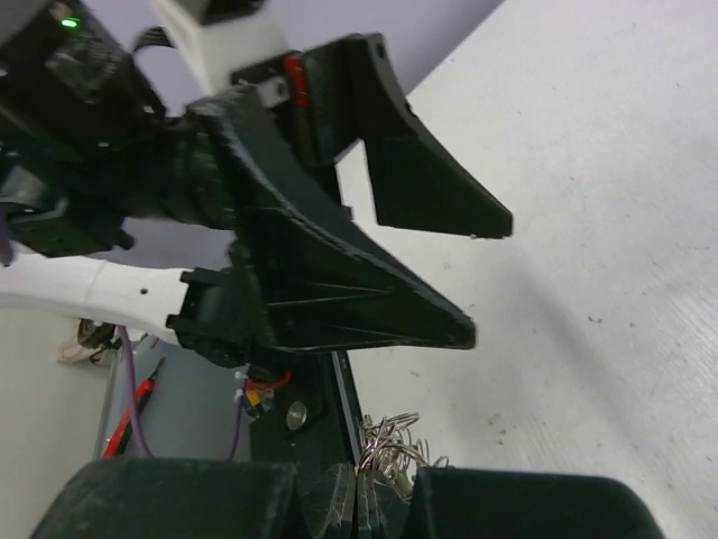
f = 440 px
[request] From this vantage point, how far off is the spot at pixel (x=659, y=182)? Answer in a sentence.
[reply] The spot at pixel (x=659, y=182) is at a depth of 298mm.
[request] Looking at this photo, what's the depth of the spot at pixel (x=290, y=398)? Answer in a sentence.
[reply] From where the picture was taken, the spot at pixel (x=290, y=398) is about 475mm away.
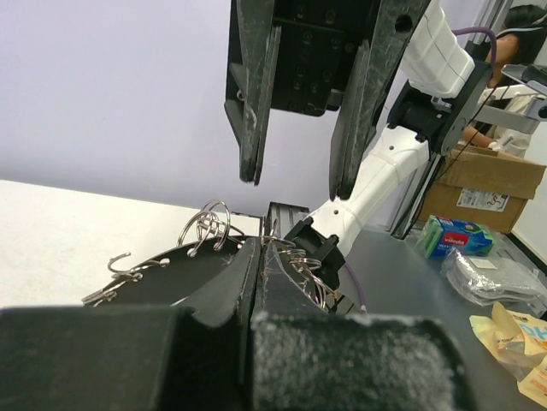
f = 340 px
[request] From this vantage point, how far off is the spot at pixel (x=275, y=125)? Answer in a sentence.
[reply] The spot at pixel (x=275, y=125) is at a depth of 688mm.
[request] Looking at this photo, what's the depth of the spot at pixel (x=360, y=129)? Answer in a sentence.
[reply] From where the picture was taken, the spot at pixel (x=360, y=129) is about 144mm away.
